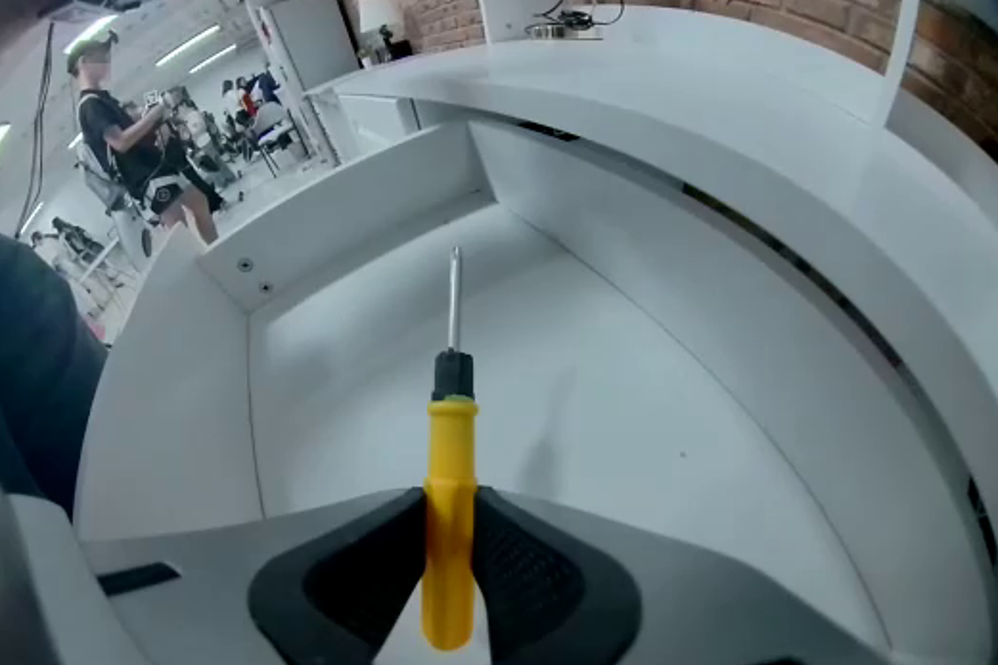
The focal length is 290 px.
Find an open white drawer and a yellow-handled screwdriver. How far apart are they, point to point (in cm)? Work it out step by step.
Open white drawer: pixel (326, 343), depth ≈ 21.9 cm
Yellow-handled screwdriver: pixel (447, 504), depth ≈ 10.0 cm
Difference across the image ≈ 12.2 cm
Depth difference = 21.9 - 10.0 = 11.9 cm
Straight-line distance = √(difference across the image² + depth difference²) = √(12.2² + 11.9²) = 17.0 cm
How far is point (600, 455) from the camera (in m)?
0.139
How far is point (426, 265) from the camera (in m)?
0.243
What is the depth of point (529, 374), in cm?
17.1
